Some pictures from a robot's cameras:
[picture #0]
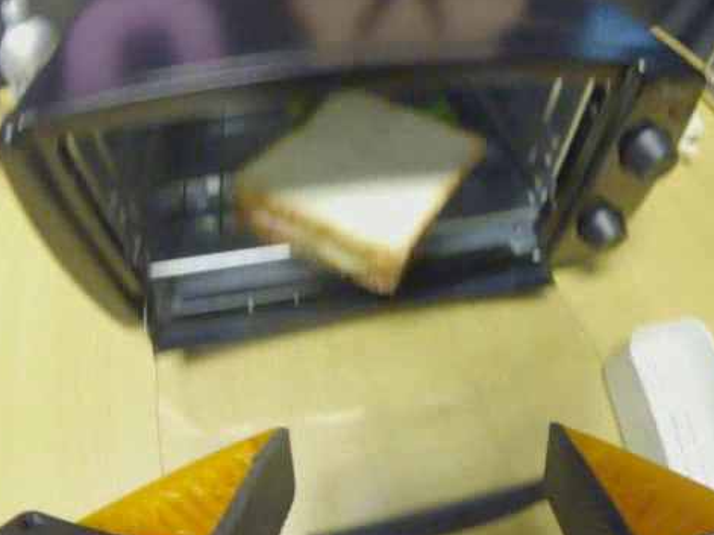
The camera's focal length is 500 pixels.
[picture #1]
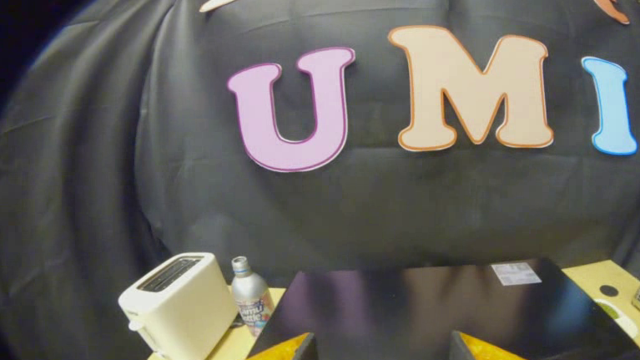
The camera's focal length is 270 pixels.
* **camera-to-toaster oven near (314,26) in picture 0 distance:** 19cm.
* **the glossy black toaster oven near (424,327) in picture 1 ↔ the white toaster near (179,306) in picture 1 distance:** 37cm.
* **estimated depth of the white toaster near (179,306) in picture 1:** 35cm.
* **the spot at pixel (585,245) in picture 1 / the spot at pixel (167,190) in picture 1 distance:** 112cm.
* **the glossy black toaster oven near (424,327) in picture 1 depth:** 17cm.
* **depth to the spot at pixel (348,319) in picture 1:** 20cm.
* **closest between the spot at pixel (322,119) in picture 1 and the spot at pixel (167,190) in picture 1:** The spot at pixel (322,119) in picture 1.
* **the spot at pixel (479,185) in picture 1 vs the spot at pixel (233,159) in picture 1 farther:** The spot at pixel (233,159) in picture 1.
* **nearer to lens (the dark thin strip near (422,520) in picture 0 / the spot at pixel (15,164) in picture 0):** The spot at pixel (15,164) in picture 0.
